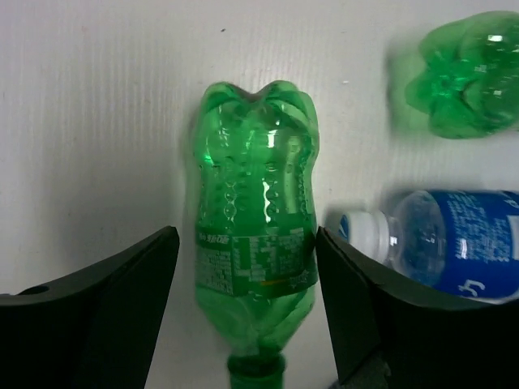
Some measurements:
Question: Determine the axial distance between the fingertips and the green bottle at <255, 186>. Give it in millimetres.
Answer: 6 millimetres

